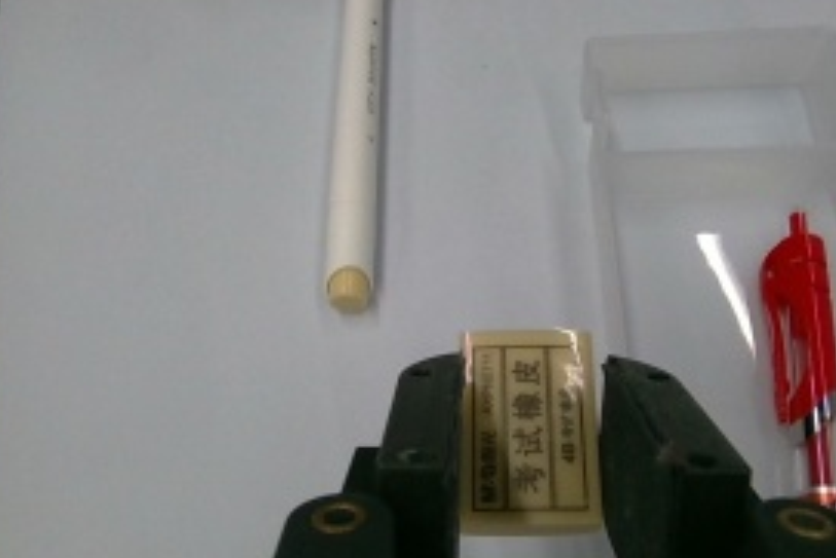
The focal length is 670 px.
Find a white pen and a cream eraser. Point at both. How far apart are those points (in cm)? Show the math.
White pen: pixel (353, 155), depth ≈ 19.0 cm
Cream eraser: pixel (532, 482), depth ≈ 8.5 cm
Gap in the image plane ≈ 8.4 cm
Depth gap = 19.0 - 8.5 = 10.5 cm
Total distance = sqrt(gap in the image plane^2 + depth gap^2) = sqrt(8.4^2 + 10.5^2) = 13.4 cm
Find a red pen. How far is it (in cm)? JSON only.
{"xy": [794, 266], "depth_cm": 16.8}
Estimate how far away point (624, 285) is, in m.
0.181
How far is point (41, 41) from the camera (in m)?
0.233
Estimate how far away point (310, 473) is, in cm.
16.5
